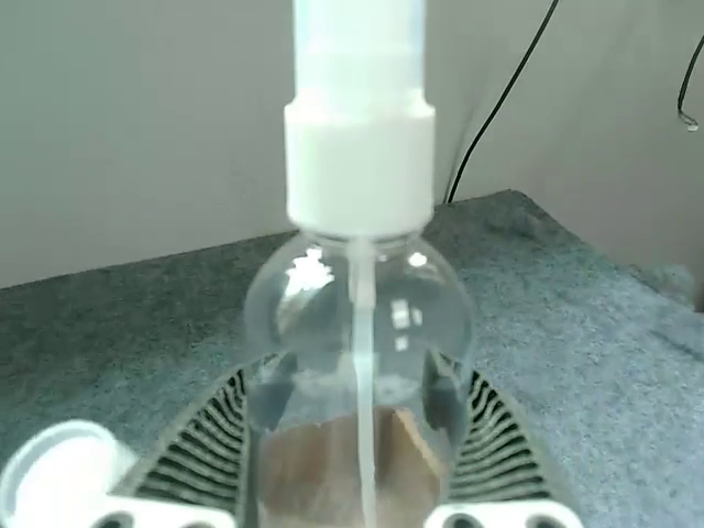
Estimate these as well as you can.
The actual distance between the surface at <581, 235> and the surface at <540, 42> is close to 0.26 m.
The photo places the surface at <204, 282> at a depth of 0.35 m.
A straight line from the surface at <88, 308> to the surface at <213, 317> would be 0.08 m long.
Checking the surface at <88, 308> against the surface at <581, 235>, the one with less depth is the surface at <88, 308>.
